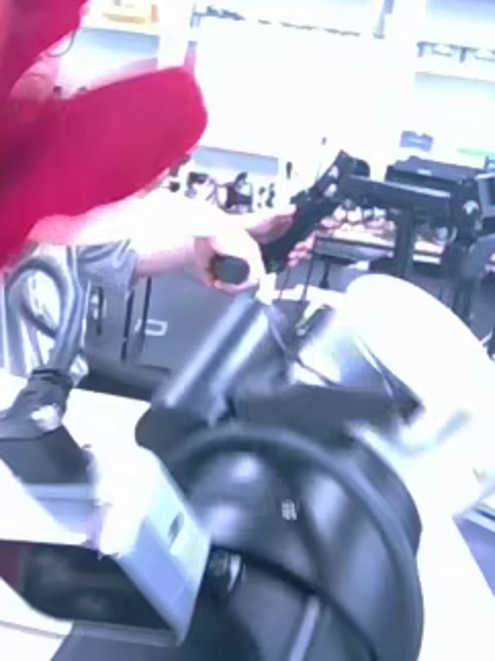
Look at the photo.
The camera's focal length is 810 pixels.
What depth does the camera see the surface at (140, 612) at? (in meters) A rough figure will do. 0.16 m
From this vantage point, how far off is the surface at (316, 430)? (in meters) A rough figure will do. 0.26 m
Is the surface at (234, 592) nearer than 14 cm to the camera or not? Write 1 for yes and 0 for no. 0
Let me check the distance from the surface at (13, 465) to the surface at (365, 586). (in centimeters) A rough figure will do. 11 cm
